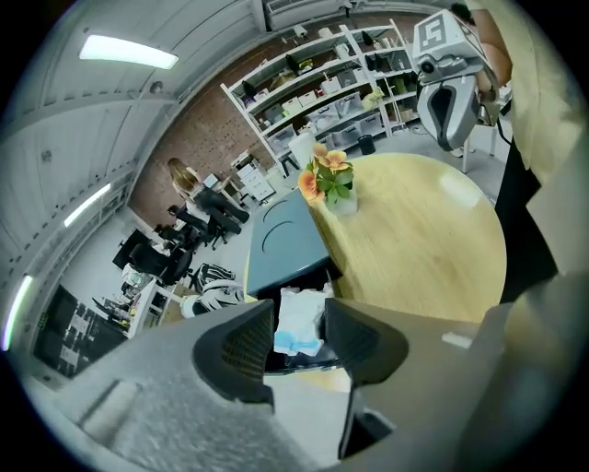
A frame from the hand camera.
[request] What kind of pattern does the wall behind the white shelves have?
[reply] It has a brick pattern in reddish brown.
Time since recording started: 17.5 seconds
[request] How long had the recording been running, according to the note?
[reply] 17.5 seconds
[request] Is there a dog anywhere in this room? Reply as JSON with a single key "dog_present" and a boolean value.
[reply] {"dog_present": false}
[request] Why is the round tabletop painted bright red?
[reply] The round tabletop isn't red; it's a pale yellow wood colour.
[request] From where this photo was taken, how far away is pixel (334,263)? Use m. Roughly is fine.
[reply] 0.19
